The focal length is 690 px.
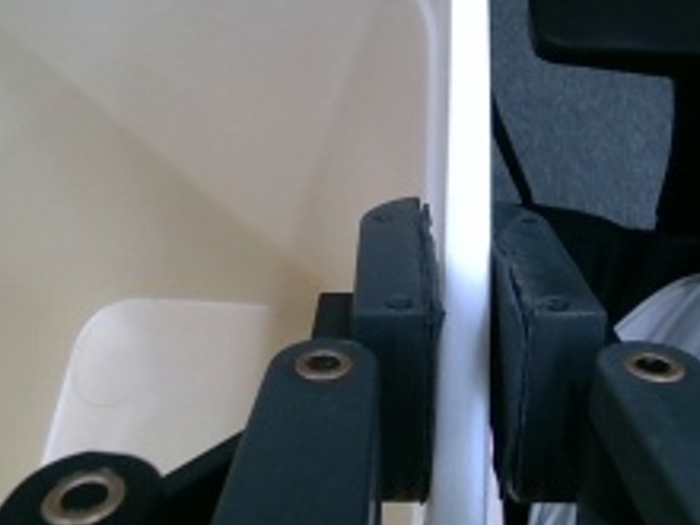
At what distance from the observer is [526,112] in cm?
120.6

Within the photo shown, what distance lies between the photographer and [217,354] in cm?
34.3

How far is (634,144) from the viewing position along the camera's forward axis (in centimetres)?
117.5

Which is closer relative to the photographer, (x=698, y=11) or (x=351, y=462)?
(x=351, y=462)

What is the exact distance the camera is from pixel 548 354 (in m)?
0.075

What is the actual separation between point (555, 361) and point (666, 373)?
0.038ft

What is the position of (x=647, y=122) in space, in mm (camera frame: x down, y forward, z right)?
(-251, 1195, 534)

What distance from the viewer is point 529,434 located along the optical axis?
0.077m

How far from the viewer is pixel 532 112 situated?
120.6 cm

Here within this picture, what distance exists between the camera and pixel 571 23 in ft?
1.397

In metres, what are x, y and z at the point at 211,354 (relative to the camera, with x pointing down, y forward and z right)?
(0.044, 0.343, -0.066)

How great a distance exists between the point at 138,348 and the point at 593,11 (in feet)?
1.118

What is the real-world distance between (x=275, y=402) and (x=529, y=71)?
1283 millimetres

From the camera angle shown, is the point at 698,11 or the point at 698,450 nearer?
the point at 698,450

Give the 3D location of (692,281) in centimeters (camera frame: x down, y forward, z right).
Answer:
(1.3, 45.8, 23.3)

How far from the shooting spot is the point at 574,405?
0.248 ft

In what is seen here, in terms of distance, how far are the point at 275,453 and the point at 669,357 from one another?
41mm

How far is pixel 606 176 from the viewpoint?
3.765 ft

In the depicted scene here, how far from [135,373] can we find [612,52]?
0.335 m

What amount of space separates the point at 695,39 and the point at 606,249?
6.60 inches
